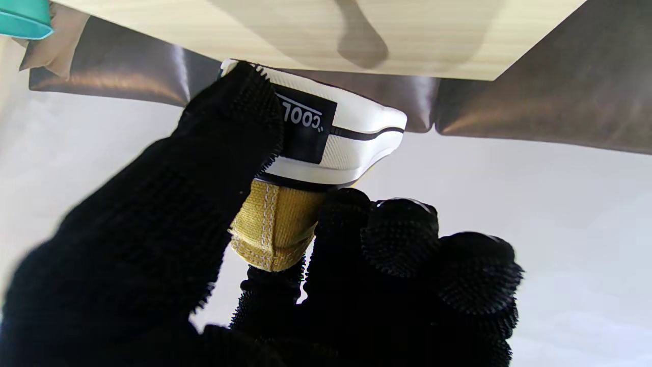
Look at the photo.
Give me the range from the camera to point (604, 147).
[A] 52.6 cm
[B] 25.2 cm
B

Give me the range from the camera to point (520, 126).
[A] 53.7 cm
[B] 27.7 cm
B

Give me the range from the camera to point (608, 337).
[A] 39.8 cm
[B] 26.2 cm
B

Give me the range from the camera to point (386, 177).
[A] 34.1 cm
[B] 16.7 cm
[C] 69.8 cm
A

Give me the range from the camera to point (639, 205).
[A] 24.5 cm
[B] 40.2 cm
A

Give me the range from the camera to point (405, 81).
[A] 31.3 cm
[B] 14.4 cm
A

